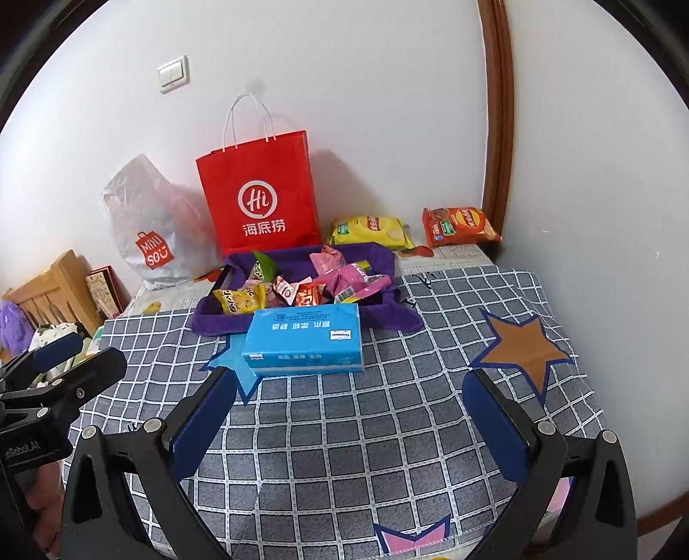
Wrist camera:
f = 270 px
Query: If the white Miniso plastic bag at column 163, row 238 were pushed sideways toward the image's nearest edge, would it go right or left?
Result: left
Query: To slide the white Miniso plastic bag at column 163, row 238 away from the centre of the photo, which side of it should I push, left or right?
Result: right
